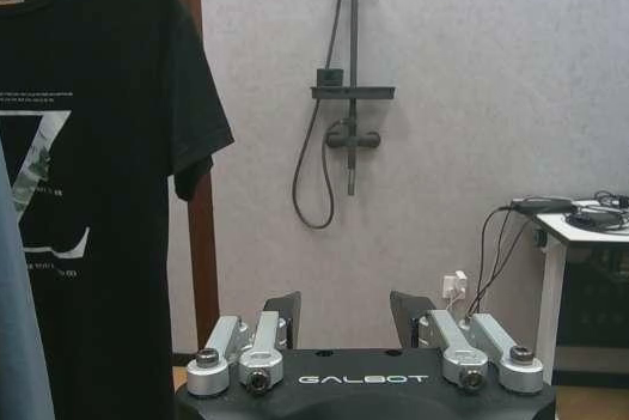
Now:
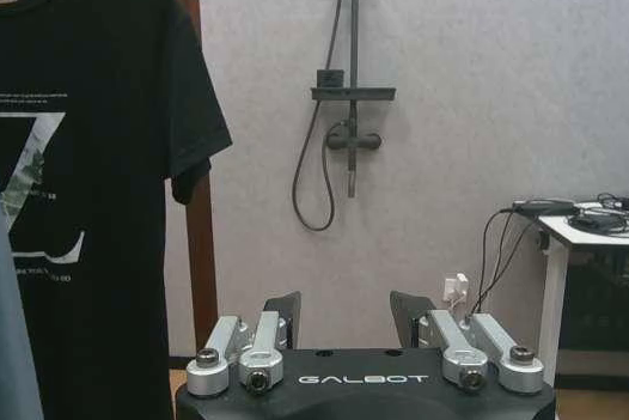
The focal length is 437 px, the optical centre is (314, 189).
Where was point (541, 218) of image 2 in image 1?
[539, 216]
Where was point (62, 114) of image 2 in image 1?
[68, 112]
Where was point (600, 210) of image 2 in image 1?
[598, 207]
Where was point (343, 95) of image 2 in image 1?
[343, 93]
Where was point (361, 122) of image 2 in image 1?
[361, 121]
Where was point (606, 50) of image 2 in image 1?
[604, 50]
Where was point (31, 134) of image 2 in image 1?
[38, 132]
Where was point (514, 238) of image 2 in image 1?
[512, 236]
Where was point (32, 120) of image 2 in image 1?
[39, 118]
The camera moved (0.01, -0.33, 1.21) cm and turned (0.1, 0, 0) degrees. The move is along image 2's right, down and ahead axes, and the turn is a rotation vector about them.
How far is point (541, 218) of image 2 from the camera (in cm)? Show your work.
In image 1: (539, 216)
Lens distortion: small
Corrected for the turn = (539, 216) rotated by (-0.1, 0, 0) degrees = (539, 217)
Shift in x = 539 − 541 = -2 px, too small to triangulate
Depth by eye ≈ 131.0 cm
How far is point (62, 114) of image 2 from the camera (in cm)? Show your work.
In image 1: (68, 112)
Lens distortion: small
Corrected for the turn = (68, 112) rotated by (-0.1, 0, 0) degrees = (68, 113)
Shift in x = 68 − 62 = 6 px, too small to triangulate
Depth by eye ≈ 51.9 cm
